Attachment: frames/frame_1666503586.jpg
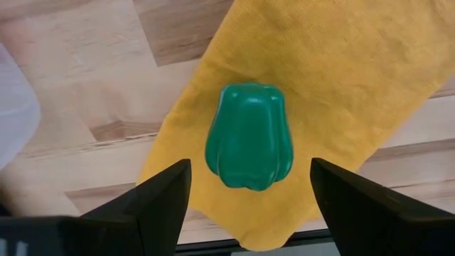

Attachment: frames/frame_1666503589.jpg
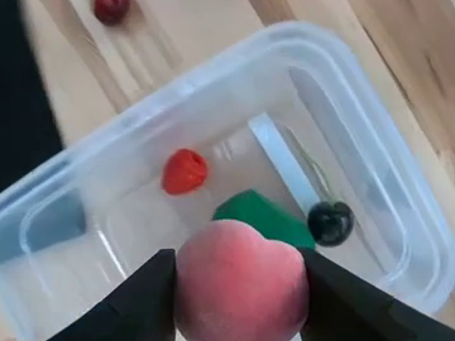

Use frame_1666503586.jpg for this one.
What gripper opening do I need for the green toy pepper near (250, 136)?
4.2 cm.
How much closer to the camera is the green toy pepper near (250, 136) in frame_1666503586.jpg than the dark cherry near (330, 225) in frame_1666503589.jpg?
10.7 cm.
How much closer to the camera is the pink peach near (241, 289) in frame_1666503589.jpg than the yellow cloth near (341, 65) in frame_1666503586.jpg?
3.5 cm.
